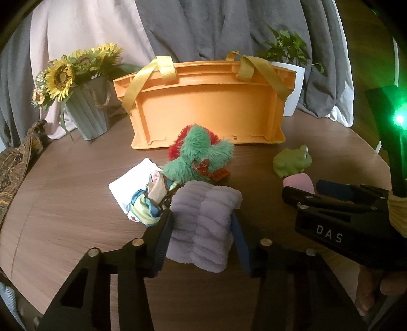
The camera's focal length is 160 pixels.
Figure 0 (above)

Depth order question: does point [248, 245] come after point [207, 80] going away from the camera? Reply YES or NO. NO.
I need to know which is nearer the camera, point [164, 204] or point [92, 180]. Point [164, 204].
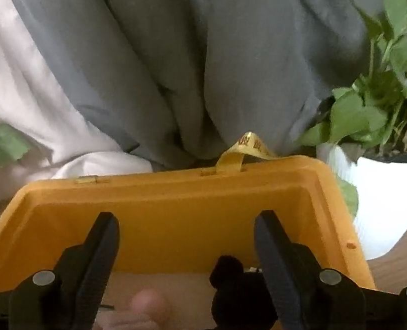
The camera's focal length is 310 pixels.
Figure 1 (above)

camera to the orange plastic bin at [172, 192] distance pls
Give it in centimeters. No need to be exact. 26 cm.
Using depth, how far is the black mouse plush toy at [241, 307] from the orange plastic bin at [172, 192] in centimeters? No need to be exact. 12 cm.
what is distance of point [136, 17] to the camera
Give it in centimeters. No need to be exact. 29 cm.
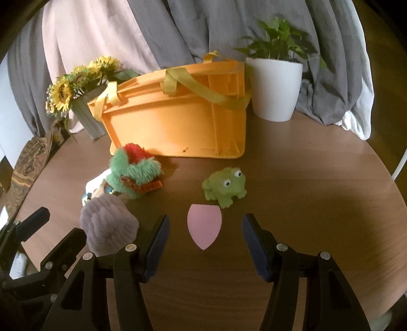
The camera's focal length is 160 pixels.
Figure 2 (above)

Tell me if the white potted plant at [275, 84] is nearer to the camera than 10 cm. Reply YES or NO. NO.
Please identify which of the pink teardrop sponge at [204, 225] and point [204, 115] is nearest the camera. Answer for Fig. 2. The pink teardrop sponge at [204, 225].
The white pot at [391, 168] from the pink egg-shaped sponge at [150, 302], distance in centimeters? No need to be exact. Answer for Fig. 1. 24 cm.
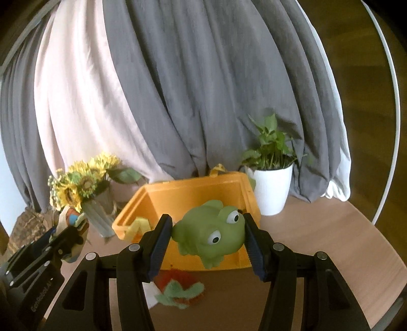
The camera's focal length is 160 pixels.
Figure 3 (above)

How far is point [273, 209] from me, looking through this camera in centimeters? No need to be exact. 41 cm.
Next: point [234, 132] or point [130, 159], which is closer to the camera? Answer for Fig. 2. Point [130, 159].
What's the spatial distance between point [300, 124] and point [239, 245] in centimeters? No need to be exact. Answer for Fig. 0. 39 cm.
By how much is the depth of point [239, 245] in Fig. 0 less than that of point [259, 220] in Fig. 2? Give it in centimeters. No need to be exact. 9 cm.
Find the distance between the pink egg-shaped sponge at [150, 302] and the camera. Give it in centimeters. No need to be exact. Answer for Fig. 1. 26 cm.
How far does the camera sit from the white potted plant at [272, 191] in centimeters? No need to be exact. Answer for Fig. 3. 38 cm.
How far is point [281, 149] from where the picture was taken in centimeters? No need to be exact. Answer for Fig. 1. 38 cm.
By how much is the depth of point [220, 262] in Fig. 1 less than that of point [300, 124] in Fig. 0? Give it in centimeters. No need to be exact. 5 cm.
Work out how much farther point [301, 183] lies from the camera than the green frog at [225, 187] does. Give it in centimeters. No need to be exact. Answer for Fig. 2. 3 cm.
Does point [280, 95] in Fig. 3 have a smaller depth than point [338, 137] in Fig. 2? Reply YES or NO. NO.
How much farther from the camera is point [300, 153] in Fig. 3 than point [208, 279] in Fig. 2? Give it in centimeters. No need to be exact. 31 cm.
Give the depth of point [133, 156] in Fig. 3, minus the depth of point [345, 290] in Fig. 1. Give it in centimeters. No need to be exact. 43 cm.
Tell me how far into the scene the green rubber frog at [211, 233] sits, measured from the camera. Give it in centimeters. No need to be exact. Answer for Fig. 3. 9 cm.
